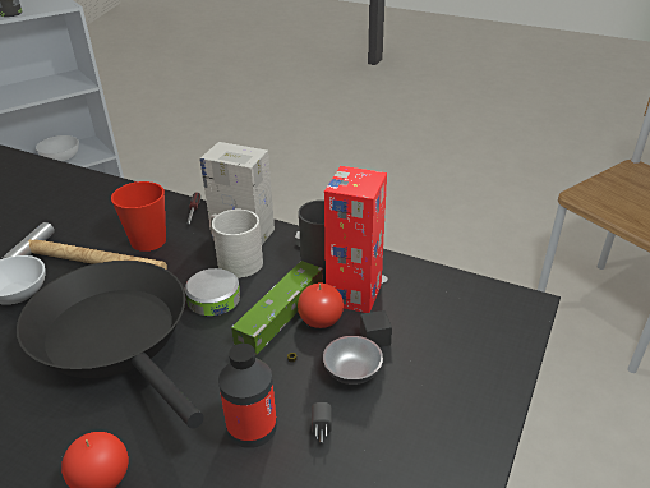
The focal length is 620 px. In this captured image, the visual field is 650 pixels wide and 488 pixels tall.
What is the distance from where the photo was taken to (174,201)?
4.143 feet

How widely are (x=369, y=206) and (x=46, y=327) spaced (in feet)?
1.730

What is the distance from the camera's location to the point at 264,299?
0.958 meters

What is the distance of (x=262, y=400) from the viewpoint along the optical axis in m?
0.742

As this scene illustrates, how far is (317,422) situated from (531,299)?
17.10 inches

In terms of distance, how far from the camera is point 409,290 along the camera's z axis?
102.7cm

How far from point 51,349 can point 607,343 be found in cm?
175.9

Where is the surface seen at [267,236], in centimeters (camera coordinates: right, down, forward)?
(-10.5, -1.3, 115.1)

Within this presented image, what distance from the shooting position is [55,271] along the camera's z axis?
42.65 inches

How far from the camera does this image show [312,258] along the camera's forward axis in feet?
3.376

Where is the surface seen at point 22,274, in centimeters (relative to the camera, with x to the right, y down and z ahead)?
(-50.8, 5.1, 105.9)

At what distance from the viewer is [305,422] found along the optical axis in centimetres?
81.4

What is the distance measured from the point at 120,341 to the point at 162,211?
10.40 inches

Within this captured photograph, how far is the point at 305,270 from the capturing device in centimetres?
101.5

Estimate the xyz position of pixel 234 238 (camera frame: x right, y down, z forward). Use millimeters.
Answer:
(-146, -9, 1013)

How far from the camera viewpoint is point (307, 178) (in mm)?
2955
